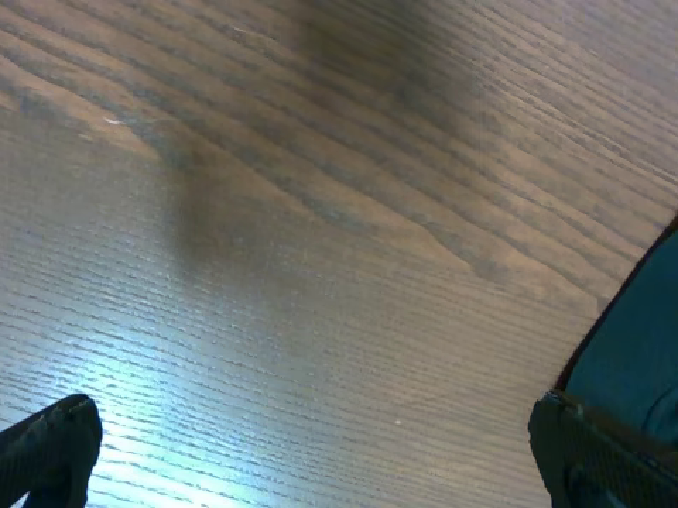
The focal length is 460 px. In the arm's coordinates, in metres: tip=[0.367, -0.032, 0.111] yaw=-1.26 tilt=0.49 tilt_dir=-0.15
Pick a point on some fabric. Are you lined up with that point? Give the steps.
Fabric: pixel (670, 367)
Where the gripper would land: (253, 323)
Gap right in the picture ≈ 0.234 m
Gap up in the picture ≈ -0.030 m
Picture right, in the arm's axes = (cos(yaw), sin(yaw)) = (cos(-1.26), sin(-1.26)) = (0.306, -0.952)
Picture up, in the arm's axes = (-sin(yaw), cos(yaw)) = (0.952, 0.306)
Move = gap right × picture right + gap up × picture up = 0.234 × (0.306, -0.952) + (-0.030) × (0.952, 0.306) = (0.043, -0.232) m
New position = tip + move = (0.367, -0.032) + (0.043, -0.232) = (0.410, -0.264) m
Distance to move = √(0.043² + (-0.232)²) = 0.236 m
Lined up (within 0.02 m)? 0.236 ≥ 0.02, so no
